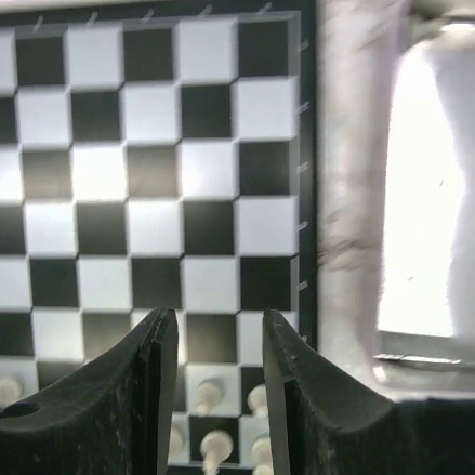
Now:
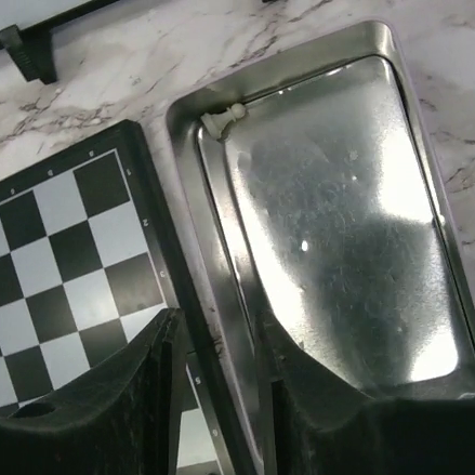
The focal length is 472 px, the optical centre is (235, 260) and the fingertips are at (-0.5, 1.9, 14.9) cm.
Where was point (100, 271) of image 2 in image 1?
[230, 141]
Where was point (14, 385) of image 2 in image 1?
[80, 236]
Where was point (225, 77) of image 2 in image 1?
out of view
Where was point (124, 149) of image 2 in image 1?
[306, 17]
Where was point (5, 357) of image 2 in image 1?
[77, 202]
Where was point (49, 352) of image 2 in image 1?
[136, 212]
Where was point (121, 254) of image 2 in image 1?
[264, 132]
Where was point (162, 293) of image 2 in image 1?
[296, 187]
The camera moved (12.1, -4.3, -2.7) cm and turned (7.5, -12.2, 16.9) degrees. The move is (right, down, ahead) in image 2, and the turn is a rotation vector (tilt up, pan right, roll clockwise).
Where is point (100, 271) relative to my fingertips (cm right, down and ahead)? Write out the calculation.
Same point in image 1: (230, 141)
Lens distortion: small
Corrected for the turn = (230, 141) rotated by (-7.5, 12.2, -16.9) degrees = (304, 195)
Shift in x = 304 - 100 = 204 px
Pixels from centre = 304 - 235 = 69 px
Depth = (focal length * move right - pixels from centre * move ahead) / shift = (472 * 12.1 - 69 * (-2.7)) / 204 = (5711.2 - (-186.3)) / 204 = 5897.5 / 204 = 28.9 cm
Right of the camera = (x - centre x) * depth / focal length = (100 - 235) * 28.9 / 472 = -8.3 cm
Down from the camera = (y - centre y) * depth / focal length = (271 - 260) * 28.9 / 472 = 0.7 cm
Offset = (right, down, depth) - fingertips = (-8.3, 0.7, 28.9) - (-0.5, 1.9, 14.9) = (-7.8, -1.2, 14.0) cm
Between the fingers? no
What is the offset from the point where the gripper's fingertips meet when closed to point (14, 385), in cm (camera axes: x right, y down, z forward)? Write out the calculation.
Same point in image 1: (80, 236)
Lens distortion: small
Corrected for the turn = (80, 236) rotated by (-7.5, 12.2, -16.9) degrees = (192, 327)
Shift in x = 192 - 14 = 178 px
Pixels from centre = 192 - 235 = -43 px
Depth = (focal length * move right - pixels from centre * move ahead) / shift = (472 * 12.1 - (-43) * (-2.7)) / 178 = (5711.2 - 116.1) / 178 = 5595.1 / 178 = 31.4 cm
Right of the camera = (x - centre x) * depth / focal length = (14 - 235) * 31.4 / 472 = -14.7 cm
Down from the camera = (y - centre y) * depth / focal length = (385 - 260) * 31.4 / 472 = 8.3 cm
Offset = (right, down, depth) - fingertips = (-14.7, 8.3, 31.4) - (-0.5, 1.9, 14.9) = (-14.2, 6.4, 16.5) cm
Between the fingers? no
